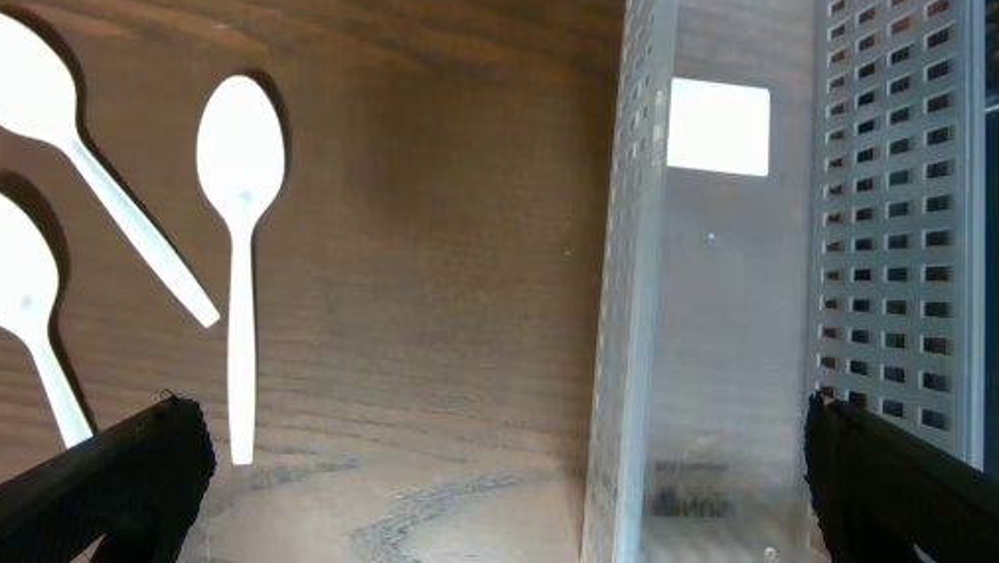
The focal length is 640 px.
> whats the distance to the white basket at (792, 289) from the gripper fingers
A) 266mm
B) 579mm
A
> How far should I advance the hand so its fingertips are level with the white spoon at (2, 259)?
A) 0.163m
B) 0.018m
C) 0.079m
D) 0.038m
A
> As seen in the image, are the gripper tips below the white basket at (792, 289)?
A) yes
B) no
A
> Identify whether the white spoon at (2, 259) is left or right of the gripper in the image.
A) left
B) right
A
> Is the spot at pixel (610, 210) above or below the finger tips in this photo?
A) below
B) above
B
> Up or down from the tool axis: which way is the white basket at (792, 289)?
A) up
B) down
B
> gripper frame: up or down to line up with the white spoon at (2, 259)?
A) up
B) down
B
